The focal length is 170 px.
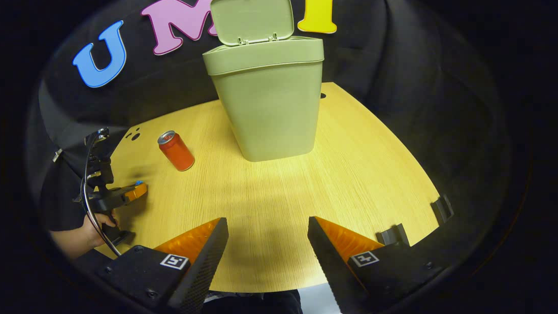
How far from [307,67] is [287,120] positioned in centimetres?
12.1

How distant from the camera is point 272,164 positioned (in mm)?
385

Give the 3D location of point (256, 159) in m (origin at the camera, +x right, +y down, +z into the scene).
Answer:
(-0.053, 0.006, 0.386)

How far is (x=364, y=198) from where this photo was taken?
0.30 metres

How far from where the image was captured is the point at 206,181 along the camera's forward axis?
365 mm

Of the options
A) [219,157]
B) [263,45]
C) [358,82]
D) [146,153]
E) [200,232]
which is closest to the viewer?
[200,232]

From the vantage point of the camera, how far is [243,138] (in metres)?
0.33

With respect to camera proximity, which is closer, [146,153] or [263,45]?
[263,45]

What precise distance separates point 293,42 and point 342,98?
1.453 ft

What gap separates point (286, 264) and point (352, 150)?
331 millimetres

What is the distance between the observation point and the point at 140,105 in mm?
509

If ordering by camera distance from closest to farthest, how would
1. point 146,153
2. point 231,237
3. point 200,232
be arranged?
point 200,232 < point 231,237 < point 146,153

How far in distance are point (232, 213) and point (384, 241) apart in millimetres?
311

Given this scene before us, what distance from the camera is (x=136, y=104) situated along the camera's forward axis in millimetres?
491

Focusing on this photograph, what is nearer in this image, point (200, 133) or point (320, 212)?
point (320, 212)

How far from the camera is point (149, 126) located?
583 millimetres

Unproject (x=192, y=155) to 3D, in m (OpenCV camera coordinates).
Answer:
(-0.238, -0.003, 0.410)

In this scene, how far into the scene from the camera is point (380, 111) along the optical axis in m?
0.68

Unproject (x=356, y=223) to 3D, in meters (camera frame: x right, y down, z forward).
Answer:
(0.151, 0.146, 0.268)

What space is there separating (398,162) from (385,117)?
17.93 inches

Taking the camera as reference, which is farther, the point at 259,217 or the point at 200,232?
the point at 259,217

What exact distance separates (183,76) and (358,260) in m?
0.70

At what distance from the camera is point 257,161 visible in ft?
1.28
